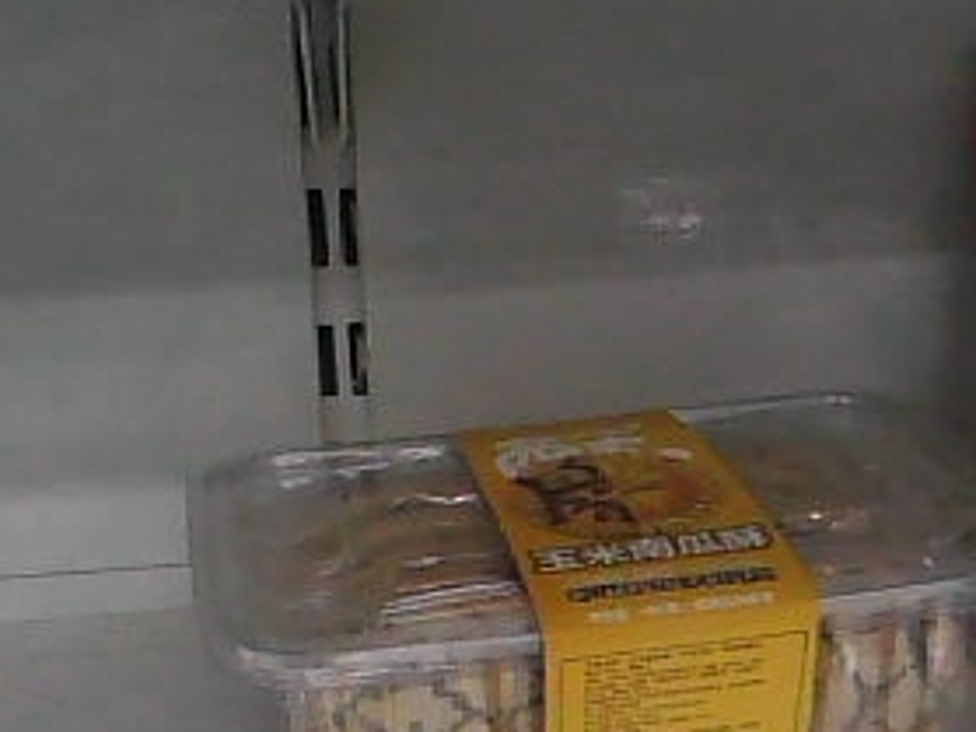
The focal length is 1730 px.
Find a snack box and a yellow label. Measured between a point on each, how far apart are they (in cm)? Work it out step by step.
Snack box: at (355, 572), depth ≈ 48.9 cm
Yellow label: at (673, 593), depth ≈ 45.0 cm
Offset in the image plane ≈ 8.5 cm
Depth offset = 48.9 - 45.0 = 3.9 cm
Distance = sqrt(offset in the image plane^2 + depth offset^2) = sqrt(8.5^2 + 3.9^2) = 9.4 cm
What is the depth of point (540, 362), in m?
0.64
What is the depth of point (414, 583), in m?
0.47
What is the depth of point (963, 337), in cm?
64.5
